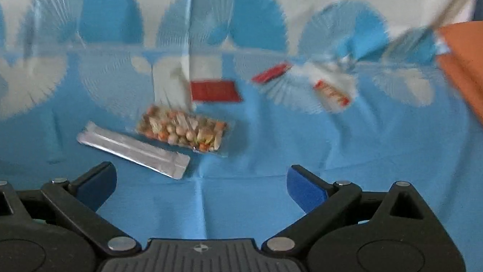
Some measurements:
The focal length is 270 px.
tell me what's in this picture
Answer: a gripper with blue pads faces a blue cloth holding a slim silvery packet, a clear pack of nut-like pieces and some small red items.
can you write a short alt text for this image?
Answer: a black two-fingered gripper above a blue patterned cloth with a few small packets on it.
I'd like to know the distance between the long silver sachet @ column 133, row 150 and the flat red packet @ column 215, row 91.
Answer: 7.0 in
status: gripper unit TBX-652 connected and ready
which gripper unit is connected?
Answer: the connected gripper unit is TBX-652.
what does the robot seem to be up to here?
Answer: it looks like the gripper is open and getting ready to pick up one of the packets on the cloth.
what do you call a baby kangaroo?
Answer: a joey
